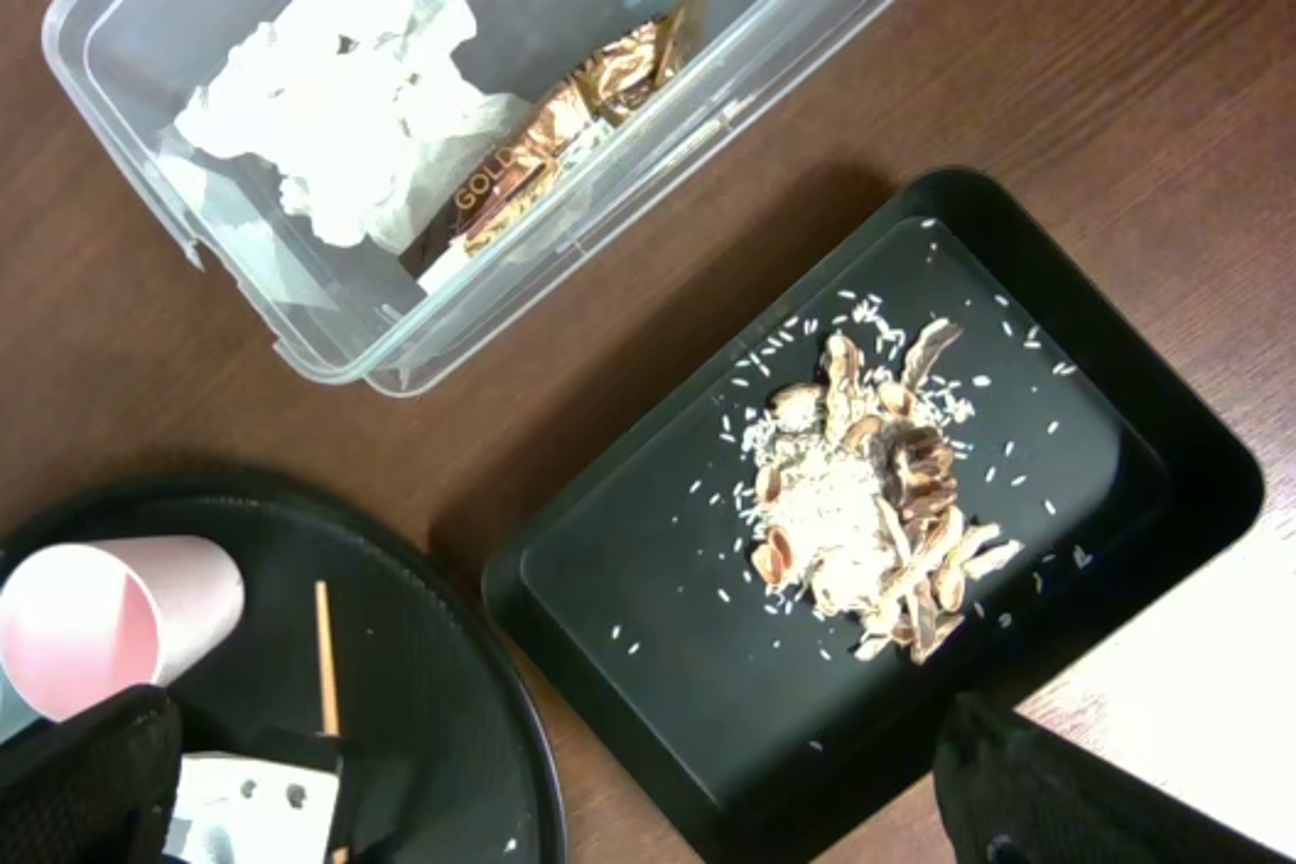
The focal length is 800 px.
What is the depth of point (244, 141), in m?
0.351
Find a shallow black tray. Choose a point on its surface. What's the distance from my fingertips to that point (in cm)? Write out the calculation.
Where the fingertips would meet: pixel (550, 731), depth ≈ 9.5 cm
Shallow black tray: pixel (769, 735), depth ≈ 36.8 cm
Forward = object depth - fingertip depth = 36.8 - 9.5 = 27.3 cm
Right of the fingertips ≈ 10.1 cm
Down from the fingertips ≈ 10.3 cm
Straight-line distance = √(forward² + right² + down²) = √(27.3² + 10.1² + 10.3²) = 30.9 cm
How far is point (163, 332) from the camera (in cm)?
41.0
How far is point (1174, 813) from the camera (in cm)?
6.4
